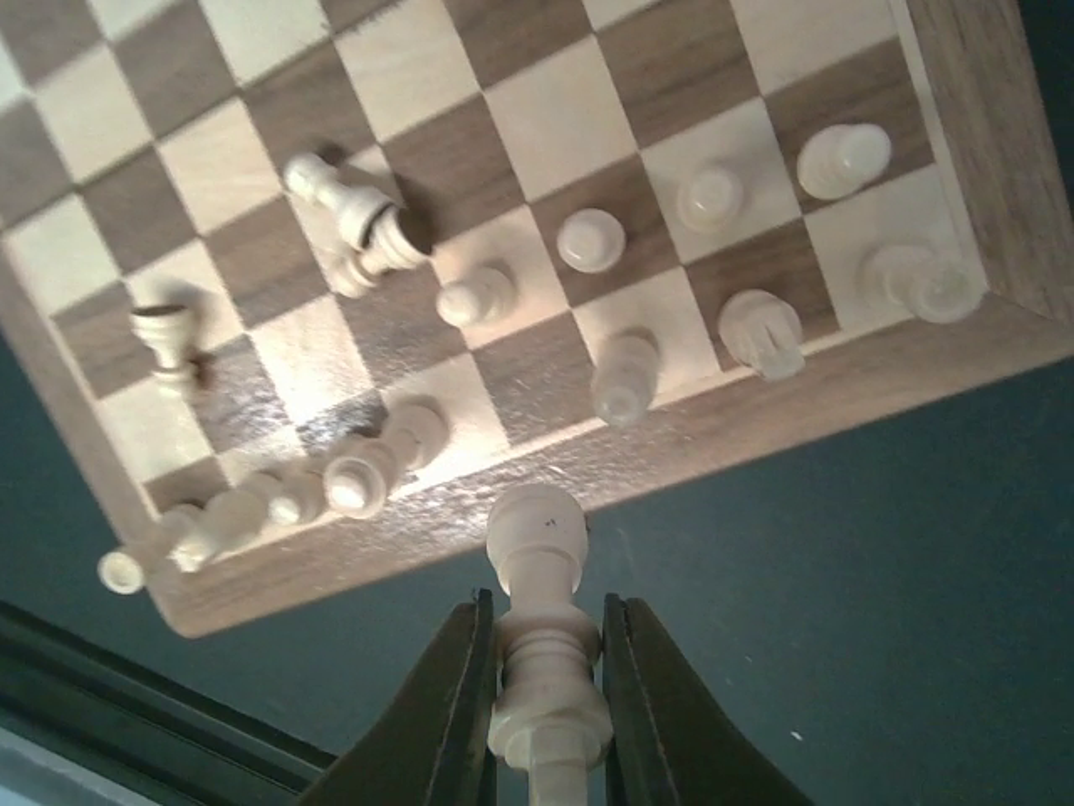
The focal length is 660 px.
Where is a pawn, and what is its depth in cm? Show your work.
Location: (628, 361)
Endpoints: (593, 379), (656, 379)
Size in pixels = 656 - 593 = 63 px
True size ≈ 1.5 cm
Distance = focal length × true size / size in pixels = 660 × 1.5 / 63 = 15.7 cm
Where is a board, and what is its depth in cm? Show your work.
Location: (155, 121)
Endpoints: (47, 337), (924, 71)
Size in pixels = √((924 - 47)² + (337 - 71)²) = 916 px
True size ≈ 25.5 cm
Distance = focal length × true size / size in pixels = 660 × 25.5 / 916 = 18.4 cm
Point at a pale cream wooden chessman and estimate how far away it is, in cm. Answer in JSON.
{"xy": [363, 474], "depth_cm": 15.2}
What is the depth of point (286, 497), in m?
0.196
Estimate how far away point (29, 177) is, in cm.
19.4
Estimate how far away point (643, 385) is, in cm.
14.0
